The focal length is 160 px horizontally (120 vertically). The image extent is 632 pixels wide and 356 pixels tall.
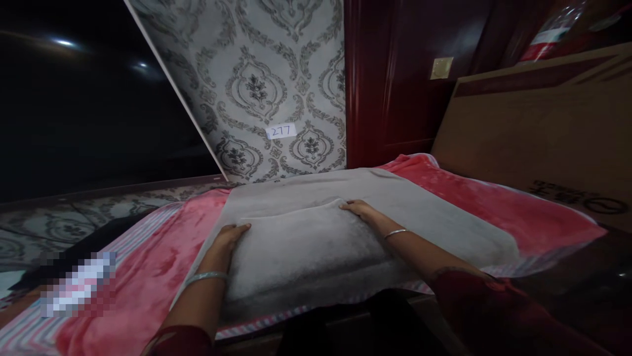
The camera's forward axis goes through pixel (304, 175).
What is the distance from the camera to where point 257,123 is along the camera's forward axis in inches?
26.12

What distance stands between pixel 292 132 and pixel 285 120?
70mm

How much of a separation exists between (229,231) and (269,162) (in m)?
0.46

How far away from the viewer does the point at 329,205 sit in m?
0.54

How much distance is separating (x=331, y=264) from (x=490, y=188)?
0.72m

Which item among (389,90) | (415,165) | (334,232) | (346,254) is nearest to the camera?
(346,254)

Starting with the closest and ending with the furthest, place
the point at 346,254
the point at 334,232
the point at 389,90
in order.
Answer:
the point at 346,254, the point at 334,232, the point at 389,90

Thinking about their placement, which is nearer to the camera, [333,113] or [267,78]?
[267,78]

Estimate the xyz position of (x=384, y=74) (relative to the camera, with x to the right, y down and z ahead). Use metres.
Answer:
(0.315, -0.532, 0.625)

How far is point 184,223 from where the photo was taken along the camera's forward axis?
1.955ft

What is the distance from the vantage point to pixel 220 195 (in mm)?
723

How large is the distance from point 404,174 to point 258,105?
75.4cm

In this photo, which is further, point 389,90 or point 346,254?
point 389,90

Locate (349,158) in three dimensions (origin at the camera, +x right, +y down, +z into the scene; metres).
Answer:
(0.237, -0.134, 0.826)

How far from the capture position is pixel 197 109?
0.60m

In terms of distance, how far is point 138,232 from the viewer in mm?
605

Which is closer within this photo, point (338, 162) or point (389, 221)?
point (389, 221)

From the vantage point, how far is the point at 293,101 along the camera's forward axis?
638mm

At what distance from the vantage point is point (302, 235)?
0.42m

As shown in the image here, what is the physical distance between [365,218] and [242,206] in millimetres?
441

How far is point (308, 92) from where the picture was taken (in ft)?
2.06

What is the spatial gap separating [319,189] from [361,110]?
1.566 feet

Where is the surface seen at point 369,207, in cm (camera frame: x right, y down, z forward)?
(17.3, 10.4, 42.4)
